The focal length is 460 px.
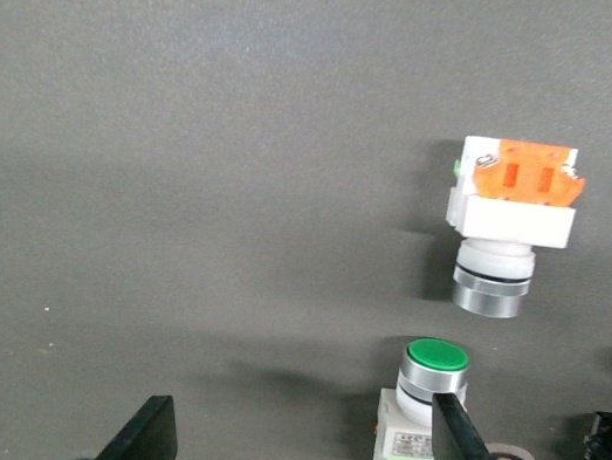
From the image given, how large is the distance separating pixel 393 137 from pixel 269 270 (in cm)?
7.4

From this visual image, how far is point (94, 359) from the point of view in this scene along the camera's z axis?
20.9cm

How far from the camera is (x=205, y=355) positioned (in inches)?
8.03

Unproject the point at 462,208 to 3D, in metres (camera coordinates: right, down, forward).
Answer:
(0.055, -0.007, 0.157)

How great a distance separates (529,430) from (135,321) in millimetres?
187

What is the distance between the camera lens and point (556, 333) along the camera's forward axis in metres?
0.187

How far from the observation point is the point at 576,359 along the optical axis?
0.621 feet

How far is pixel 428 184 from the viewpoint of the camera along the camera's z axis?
17.9 cm

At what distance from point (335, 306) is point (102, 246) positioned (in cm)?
10.2

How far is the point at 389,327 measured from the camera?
0.194 meters

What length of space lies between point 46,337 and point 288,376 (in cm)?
11.1

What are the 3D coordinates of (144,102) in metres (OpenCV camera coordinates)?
(-0.062, -0.049, 0.182)

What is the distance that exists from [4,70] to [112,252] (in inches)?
3.12

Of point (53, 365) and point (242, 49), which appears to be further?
point (53, 365)

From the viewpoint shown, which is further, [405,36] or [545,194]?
[405,36]

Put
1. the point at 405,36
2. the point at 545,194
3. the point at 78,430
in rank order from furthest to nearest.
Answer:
the point at 78,430, the point at 405,36, the point at 545,194

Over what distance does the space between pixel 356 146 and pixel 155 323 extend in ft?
0.381

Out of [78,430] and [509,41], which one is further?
[78,430]

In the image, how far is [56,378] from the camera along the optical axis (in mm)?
213

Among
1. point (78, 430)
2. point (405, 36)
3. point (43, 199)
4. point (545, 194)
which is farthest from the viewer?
point (78, 430)

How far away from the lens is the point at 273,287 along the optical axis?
0.194 m

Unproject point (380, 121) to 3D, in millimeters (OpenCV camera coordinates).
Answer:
(29, -42, 176)

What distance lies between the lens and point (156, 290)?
0.652 ft
